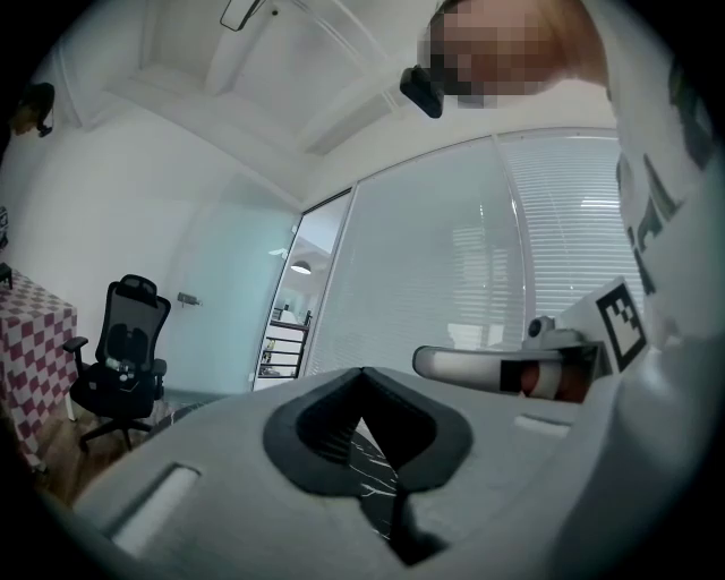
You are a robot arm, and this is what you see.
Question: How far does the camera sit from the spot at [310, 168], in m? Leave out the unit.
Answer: 2.13

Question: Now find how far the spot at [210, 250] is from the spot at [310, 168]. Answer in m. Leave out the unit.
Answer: 1.76

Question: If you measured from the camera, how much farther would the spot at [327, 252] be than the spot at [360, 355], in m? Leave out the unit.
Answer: 1.80

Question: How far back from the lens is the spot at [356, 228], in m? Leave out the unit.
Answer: 1.19

